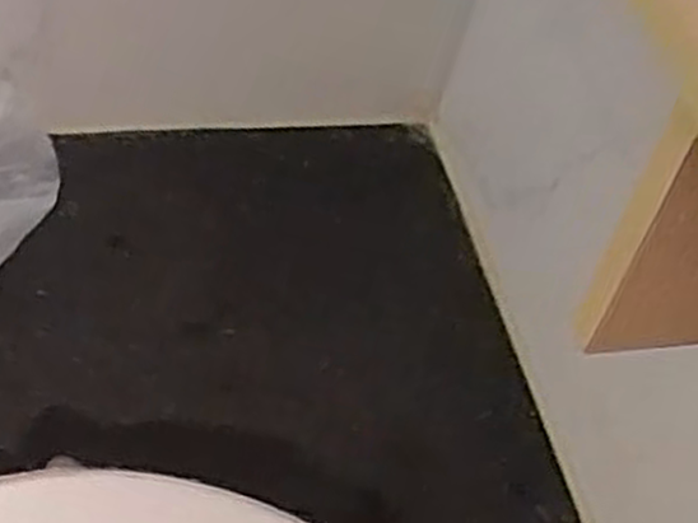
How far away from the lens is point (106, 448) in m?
0.53

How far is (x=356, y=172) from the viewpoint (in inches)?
28.40

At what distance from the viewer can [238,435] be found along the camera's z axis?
55.1 centimetres

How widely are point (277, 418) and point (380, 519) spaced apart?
0.08 metres

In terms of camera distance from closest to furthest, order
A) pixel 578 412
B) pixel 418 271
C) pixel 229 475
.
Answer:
pixel 229 475 → pixel 578 412 → pixel 418 271

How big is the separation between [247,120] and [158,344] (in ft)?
0.66

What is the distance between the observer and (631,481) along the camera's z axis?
55.6 cm

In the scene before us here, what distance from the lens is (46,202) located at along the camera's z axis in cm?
57.0

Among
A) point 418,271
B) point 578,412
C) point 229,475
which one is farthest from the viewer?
point 418,271

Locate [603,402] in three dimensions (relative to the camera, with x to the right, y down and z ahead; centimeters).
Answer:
(14.0, 8.0, 58.1)

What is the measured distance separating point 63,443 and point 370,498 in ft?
0.56

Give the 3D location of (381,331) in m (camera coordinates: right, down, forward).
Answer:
(0.019, 0.043, 0.612)

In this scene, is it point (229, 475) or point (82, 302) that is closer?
point (229, 475)

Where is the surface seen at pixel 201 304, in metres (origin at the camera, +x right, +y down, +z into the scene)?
(-0.089, 0.026, 0.604)

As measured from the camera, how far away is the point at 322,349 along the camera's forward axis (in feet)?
1.96

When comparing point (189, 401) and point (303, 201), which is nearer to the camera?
point (189, 401)

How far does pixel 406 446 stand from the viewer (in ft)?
1.85

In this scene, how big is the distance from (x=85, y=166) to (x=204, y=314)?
0.16 meters

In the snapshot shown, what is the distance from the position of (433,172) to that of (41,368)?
0.31m

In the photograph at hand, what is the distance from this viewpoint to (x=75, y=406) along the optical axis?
547 millimetres

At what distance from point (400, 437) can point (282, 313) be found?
0.354ft

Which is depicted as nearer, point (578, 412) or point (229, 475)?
point (229, 475)

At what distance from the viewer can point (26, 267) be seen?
60.5 centimetres
